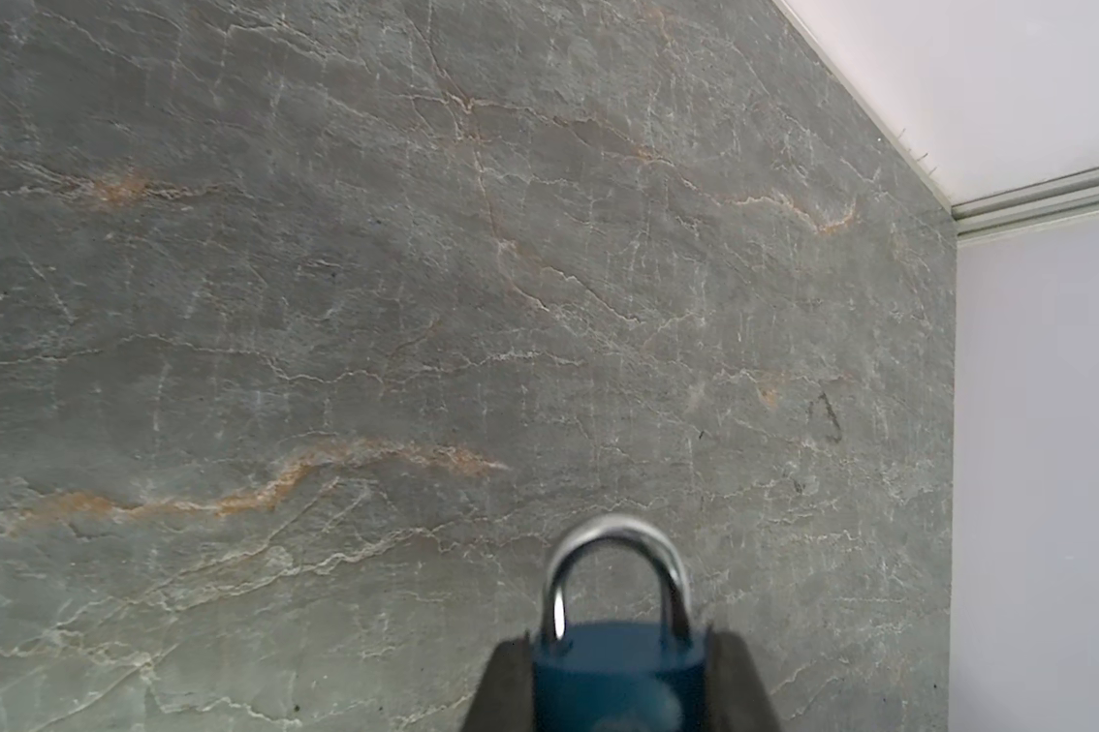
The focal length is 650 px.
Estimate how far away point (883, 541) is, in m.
0.538
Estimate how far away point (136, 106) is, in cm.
23.6
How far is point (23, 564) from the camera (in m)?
0.200
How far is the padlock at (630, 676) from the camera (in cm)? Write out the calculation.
Real span ≈ 2.2 cm
Edge pixels: (534, 676), (704, 676)
Span in pixels = 704 − 534 = 170 px
Depth = focal length × real span / span in pixels = 650 × 2.2 / 170 = 8.4 cm
